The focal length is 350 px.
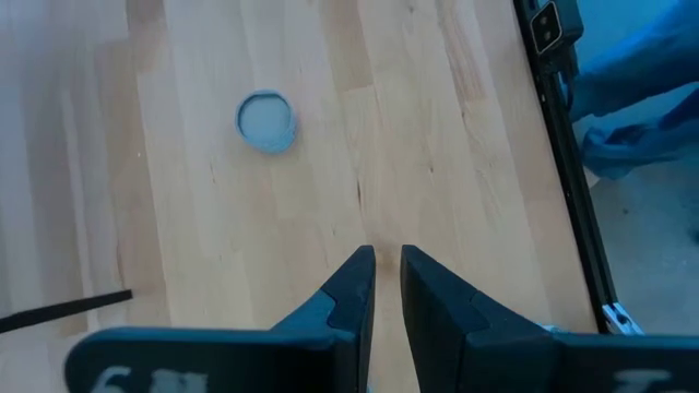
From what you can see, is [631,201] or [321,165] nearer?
[321,165]

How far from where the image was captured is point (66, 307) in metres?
0.317

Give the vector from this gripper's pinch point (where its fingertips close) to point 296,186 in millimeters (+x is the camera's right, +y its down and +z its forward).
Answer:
(-76, -36, 306)

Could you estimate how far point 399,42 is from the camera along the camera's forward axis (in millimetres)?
432

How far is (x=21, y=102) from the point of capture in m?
0.428

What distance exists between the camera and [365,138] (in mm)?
420

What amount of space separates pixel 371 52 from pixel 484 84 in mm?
142

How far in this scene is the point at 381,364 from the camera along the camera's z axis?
1.299 ft

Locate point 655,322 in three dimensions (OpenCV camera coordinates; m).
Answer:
(1.039, 0.420, 1.199)

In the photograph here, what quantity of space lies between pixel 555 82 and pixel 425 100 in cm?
15.5

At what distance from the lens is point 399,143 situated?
1.376 ft

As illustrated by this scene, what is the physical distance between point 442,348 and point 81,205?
0.486m

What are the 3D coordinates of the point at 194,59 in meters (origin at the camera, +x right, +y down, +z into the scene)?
(-0.194, -0.173, 0.431)

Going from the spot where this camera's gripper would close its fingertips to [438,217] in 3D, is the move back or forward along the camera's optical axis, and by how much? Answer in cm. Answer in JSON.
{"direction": "forward", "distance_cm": 30.1}

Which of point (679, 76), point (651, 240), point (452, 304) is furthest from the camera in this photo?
point (651, 240)

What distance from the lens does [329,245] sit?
409 millimetres

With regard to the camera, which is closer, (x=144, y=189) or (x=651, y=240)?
(x=144, y=189)

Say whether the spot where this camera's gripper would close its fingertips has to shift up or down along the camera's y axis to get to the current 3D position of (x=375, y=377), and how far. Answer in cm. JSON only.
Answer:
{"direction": "down", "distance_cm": 17.9}

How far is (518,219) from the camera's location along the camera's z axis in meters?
0.410

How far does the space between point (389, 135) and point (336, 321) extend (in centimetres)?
37.4

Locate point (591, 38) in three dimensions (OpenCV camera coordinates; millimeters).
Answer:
(829, -562, 1216)

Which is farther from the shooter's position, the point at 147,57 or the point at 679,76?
the point at 679,76

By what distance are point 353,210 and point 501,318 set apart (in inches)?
13.80

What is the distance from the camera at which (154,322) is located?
1.318ft

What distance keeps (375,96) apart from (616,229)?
1.228m

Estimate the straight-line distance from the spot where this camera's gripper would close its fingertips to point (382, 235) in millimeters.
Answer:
301

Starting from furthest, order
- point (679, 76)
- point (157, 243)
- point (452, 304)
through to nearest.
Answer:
1. point (679, 76)
2. point (157, 243)
3. point (452, 304)
